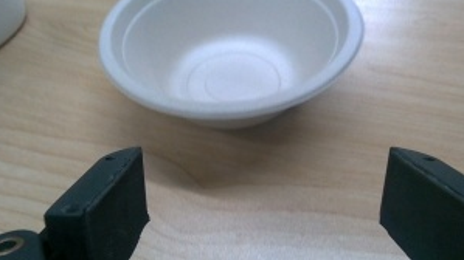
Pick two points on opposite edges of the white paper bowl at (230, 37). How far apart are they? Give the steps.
Real span: about 12.8 cm
Edges: (100, 45), (359, 45)
Span in the image = 359 - 100 = 259 px
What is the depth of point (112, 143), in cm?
18.8
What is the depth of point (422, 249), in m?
0.082
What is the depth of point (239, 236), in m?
0.152
